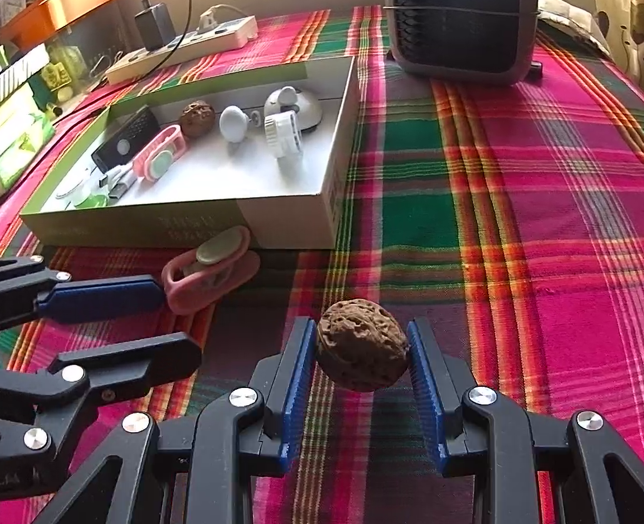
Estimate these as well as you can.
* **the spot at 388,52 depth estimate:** 29.6 cm.
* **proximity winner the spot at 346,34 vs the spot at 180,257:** The spot at 180,257.
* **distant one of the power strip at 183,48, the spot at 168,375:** The power strip at 183,48.
